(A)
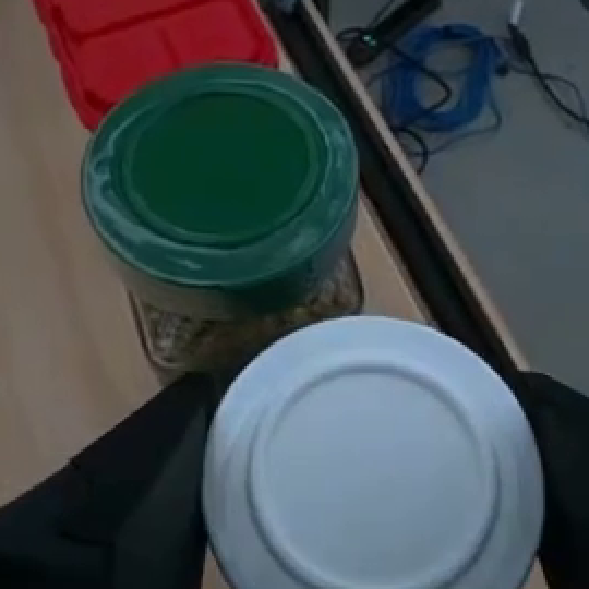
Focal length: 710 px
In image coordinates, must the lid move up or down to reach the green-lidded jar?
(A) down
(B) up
(A)
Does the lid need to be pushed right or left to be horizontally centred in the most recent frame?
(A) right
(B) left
(A)
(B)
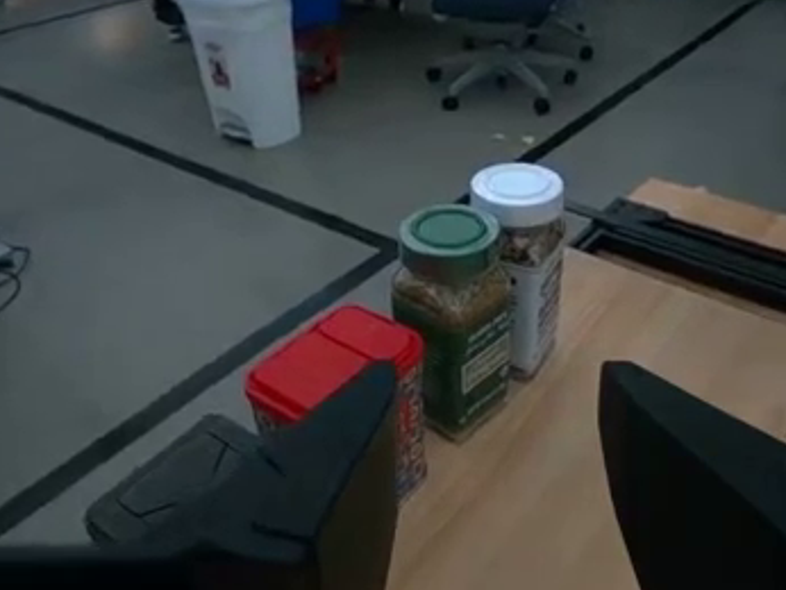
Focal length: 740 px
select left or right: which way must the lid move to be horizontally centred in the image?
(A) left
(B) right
(A)
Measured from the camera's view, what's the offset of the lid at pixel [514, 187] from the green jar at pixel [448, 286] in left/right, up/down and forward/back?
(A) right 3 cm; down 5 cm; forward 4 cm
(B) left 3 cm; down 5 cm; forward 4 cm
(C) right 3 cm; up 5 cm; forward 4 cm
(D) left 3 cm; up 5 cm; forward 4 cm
(C)
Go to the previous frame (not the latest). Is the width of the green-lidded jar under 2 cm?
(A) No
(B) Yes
(A)
